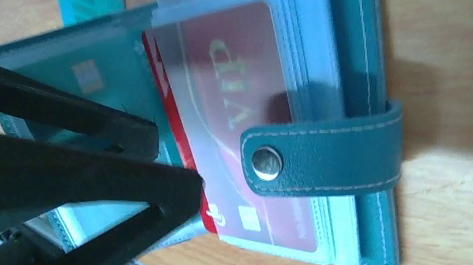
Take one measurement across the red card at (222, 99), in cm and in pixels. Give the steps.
Actual span ~ 8.3 cm
Opposite edges: (205, 15), (252, 240)
Apparent span = sqrt((252 - 205)**2 + (240 - 15)**2) = 230 px
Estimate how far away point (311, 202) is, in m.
0.128
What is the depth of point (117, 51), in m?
0.144
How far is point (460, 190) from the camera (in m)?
0.109
